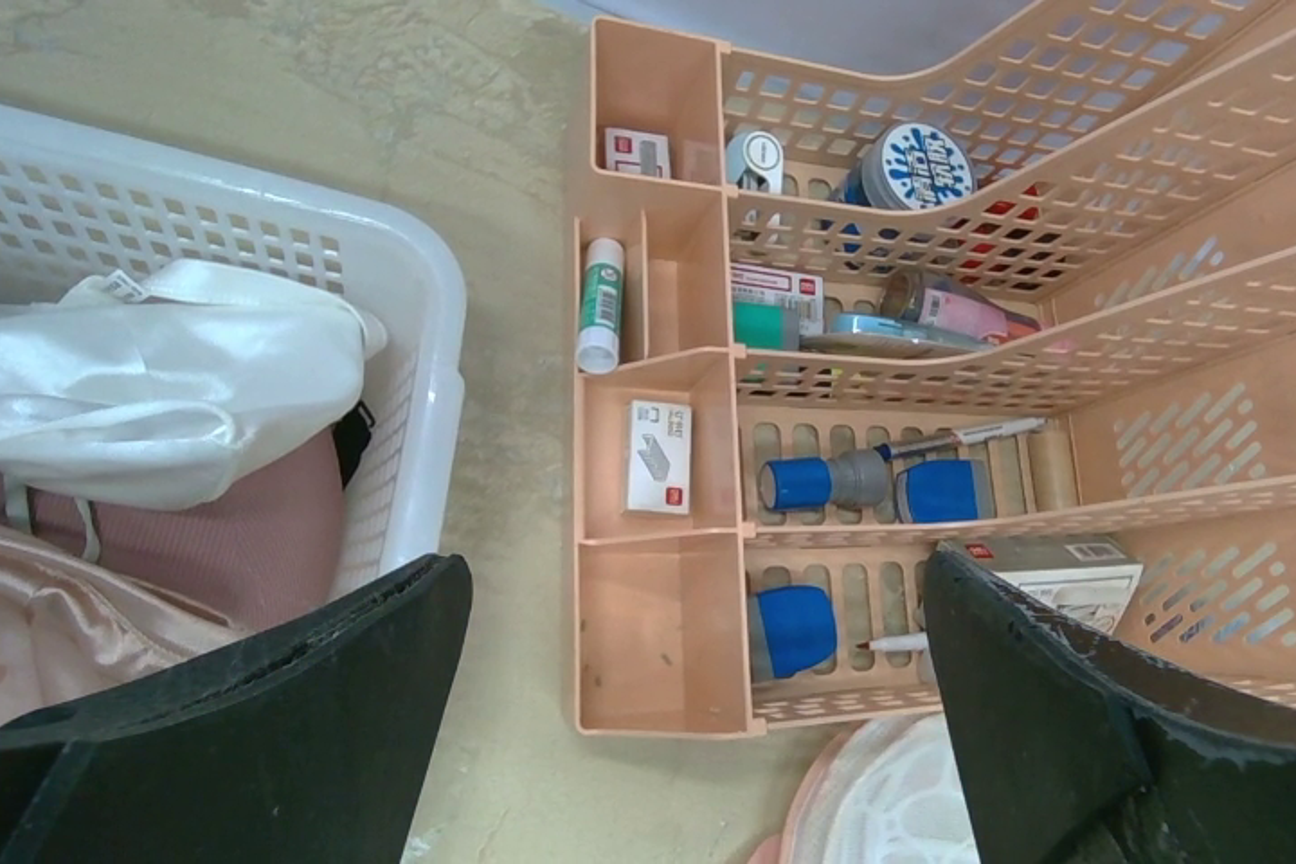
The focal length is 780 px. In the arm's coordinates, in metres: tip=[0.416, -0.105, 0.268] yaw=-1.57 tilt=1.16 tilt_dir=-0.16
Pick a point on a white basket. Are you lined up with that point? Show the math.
White basket: pixel (89, 202)
Going straight down, the gripper lands at: (537, 629)
Offset right in the image ≈ -0.181 m
Offset up in the image ≈ 0.142 m
Image right, in the arm's axes = (cos(yaw), sin(yaw)) = (cos(-1.57), sin(-1.57)) = (0.001, -1.000)
Image up, in the arm's axes = (-sin(yaw), cos(yaw)) = (1.000, 0.001)
Move = offset right × image right + offset up × image up = -0.181 × (0.001, -1.000) + 0.142 × (1.000, 0.001) = (0.142, 0.181) m
New position = tip + move = (0.416, -0.105) + (0.142, 0.181) = (0.558, 0.076) m
Distance to move = √(0.142² + 0.181²) = 0.230 m
Lined up (within 0.02 m)? 0.230 ≥ 0.02, so no
